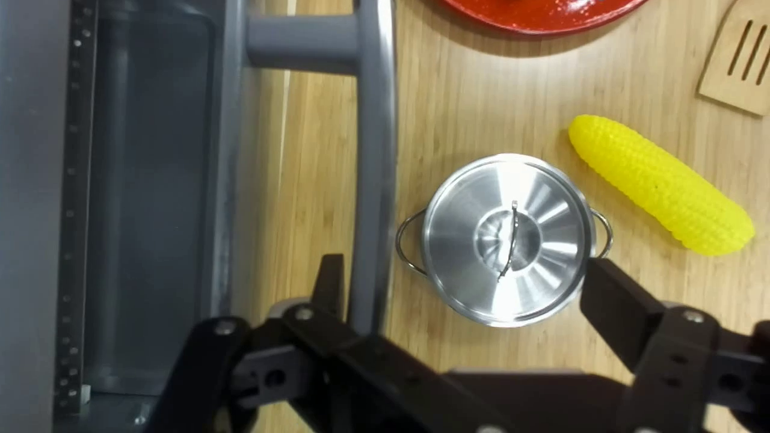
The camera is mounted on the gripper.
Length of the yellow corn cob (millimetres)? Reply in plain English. I'd say 152 millimetres.
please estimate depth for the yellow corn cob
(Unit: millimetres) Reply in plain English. It's 325 millimetres away.
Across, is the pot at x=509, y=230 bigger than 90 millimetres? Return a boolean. True
